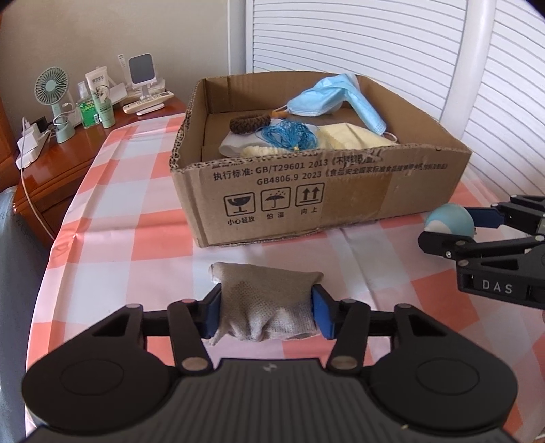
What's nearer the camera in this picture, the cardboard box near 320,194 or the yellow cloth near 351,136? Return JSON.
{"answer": "cardboard box"}

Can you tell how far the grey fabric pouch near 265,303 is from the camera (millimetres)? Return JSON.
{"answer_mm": 131}

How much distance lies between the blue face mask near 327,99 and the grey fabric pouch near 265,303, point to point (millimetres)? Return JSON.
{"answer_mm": 264}

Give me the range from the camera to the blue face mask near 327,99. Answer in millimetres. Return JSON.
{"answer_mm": 284}

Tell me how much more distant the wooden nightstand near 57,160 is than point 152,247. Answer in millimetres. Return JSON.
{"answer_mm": 214}

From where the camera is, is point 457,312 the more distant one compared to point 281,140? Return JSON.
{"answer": false}

